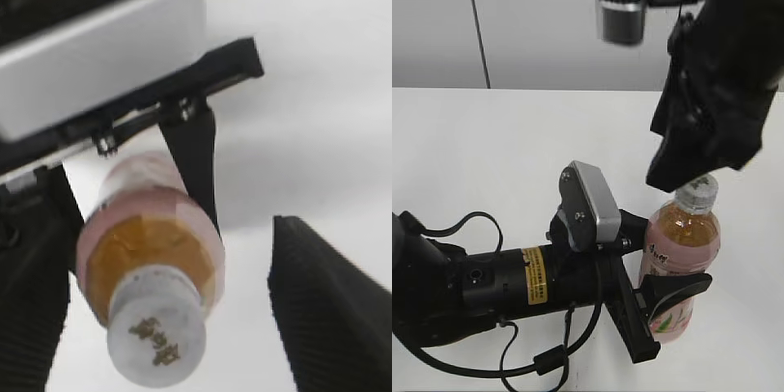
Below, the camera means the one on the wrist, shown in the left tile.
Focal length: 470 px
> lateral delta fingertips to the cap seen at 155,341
left 0.005 m
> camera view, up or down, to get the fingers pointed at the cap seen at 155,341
down
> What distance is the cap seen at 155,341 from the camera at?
0.139 m
